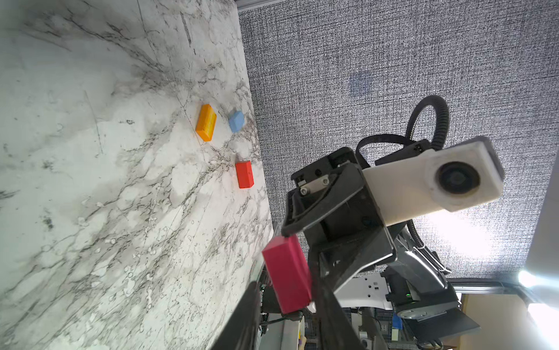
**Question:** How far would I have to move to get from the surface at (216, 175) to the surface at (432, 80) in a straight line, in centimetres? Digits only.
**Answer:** 67.4

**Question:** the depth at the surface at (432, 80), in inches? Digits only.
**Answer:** 23.4

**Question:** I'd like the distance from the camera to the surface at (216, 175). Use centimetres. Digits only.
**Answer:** 38.8

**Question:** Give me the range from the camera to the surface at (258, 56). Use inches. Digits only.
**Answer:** 25.5

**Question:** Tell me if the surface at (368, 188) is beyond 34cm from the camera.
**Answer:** no

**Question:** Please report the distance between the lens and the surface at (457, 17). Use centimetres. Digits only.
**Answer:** 54.2

